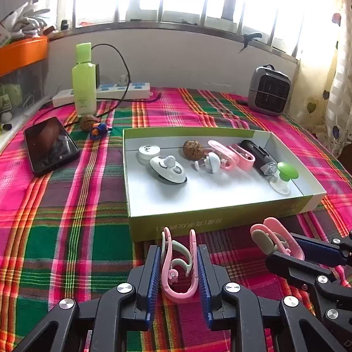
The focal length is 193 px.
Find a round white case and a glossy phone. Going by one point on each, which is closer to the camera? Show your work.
Round white case: pixel (167, 170), depth ≈ 20.2 cm
Glossy phone: pixel (51, 143), depth ≈ 24.0 cm
Comparison: 20.2 < 24.0
Answer: round white case
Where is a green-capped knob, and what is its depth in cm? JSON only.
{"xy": [285, 175], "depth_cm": 21.3}
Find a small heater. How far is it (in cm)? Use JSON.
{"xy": [269, 89], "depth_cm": 40.2}
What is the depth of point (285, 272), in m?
0.117
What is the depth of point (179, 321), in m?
0.125
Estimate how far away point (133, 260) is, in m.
0.155
